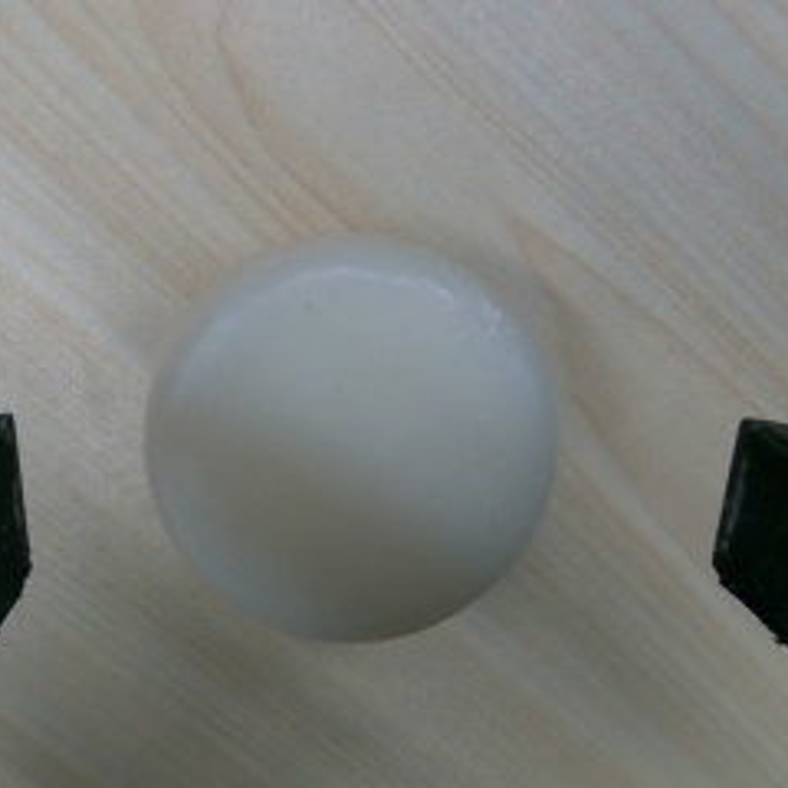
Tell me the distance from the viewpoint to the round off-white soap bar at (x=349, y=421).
0.106 metres
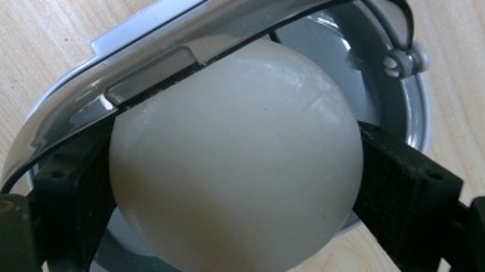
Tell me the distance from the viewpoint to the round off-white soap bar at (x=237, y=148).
0.075 metres
